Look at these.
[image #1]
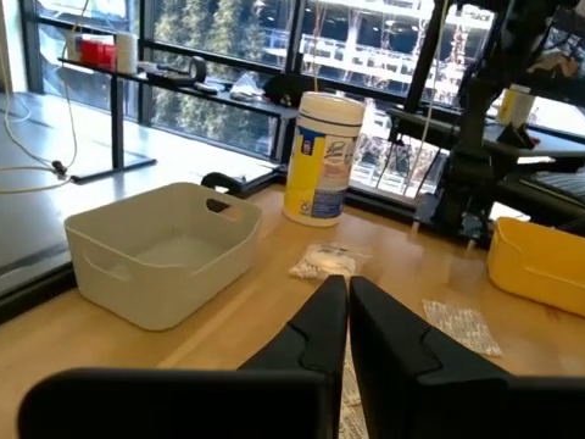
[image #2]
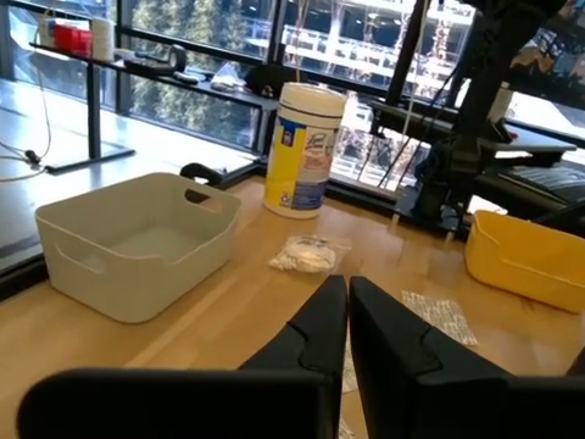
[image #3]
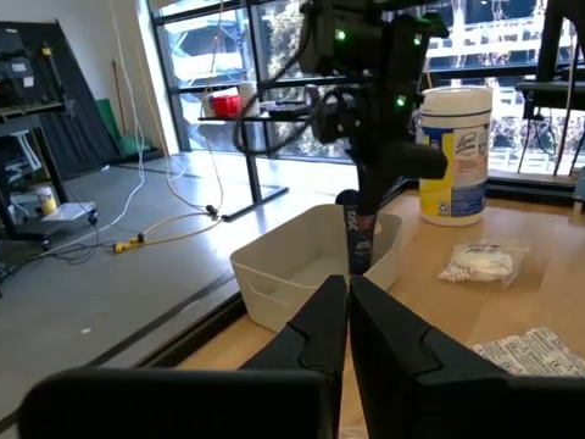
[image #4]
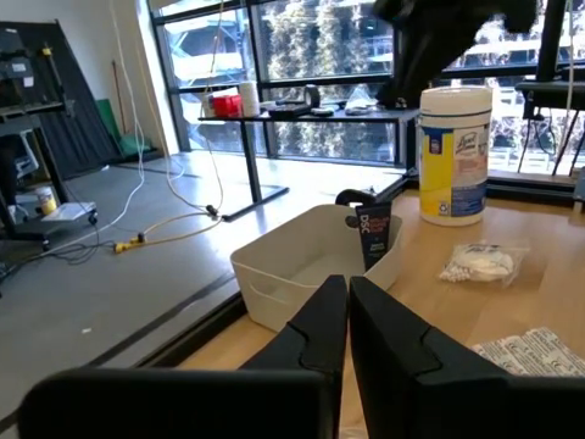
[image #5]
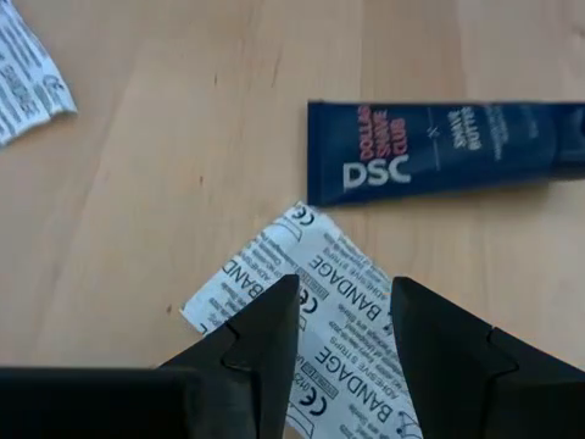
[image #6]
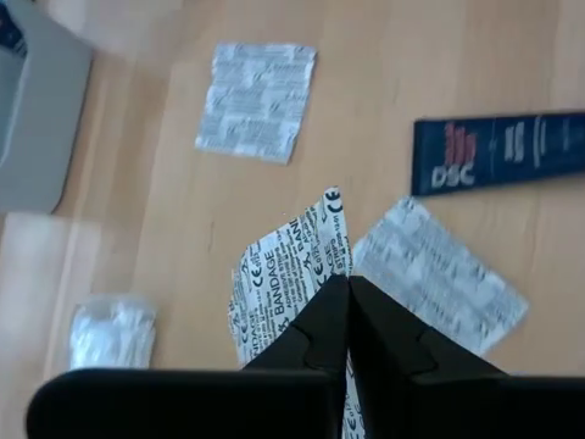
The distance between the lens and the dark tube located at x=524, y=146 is 0.19 m.
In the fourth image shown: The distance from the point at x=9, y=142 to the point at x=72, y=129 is 1.77 m.
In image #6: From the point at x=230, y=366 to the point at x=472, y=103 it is 0.23 m.
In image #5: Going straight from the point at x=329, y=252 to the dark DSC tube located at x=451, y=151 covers 0.05 m.
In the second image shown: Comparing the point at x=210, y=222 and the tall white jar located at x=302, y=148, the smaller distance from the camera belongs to the point at x=210, y=222.
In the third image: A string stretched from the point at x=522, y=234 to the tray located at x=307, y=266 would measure 0.33 m.
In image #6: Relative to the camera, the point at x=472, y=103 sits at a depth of 0.22 m.
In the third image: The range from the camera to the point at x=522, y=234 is 0.58 m.
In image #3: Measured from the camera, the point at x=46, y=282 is 2.46 m away.
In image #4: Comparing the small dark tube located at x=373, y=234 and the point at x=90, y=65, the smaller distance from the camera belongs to the small dark tube located at x=373, y=234.
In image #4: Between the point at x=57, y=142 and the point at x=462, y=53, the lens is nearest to the point at x=462, y=53.
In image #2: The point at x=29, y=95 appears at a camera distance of 4.01 m.
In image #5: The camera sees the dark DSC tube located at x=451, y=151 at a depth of 0.13 m.
